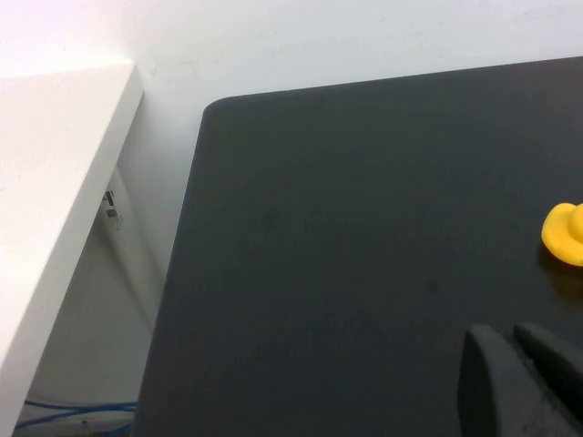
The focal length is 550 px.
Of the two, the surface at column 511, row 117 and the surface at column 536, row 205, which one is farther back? The surface at column 511, row 117.
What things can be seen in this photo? A dark tabletop, part of a yellow object, dark gripper fingers, a white surface, a pale wall and some blue cables.
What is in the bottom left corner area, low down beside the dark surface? Blue cables
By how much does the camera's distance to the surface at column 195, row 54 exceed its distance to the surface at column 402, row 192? ~6.9 inches.
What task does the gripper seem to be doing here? Possibly reaching for the yellow object
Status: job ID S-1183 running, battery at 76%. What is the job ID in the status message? S-1183
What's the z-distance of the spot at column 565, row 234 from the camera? ~17.5 inches.
